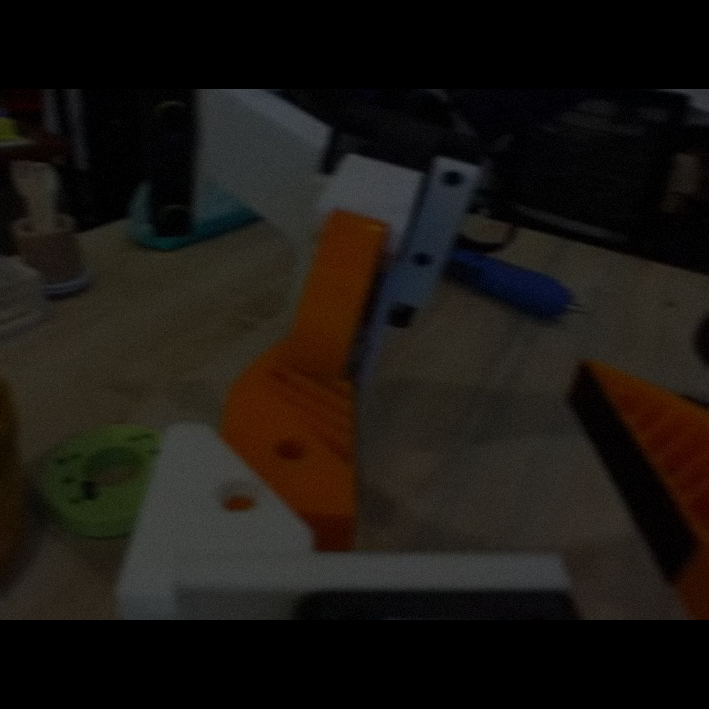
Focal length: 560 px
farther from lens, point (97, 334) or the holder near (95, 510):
point (97, 334)
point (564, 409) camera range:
52 cm
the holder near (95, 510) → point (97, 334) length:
24 cm
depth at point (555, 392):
54 cm
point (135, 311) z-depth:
56 cm
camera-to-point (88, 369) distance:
47 cm
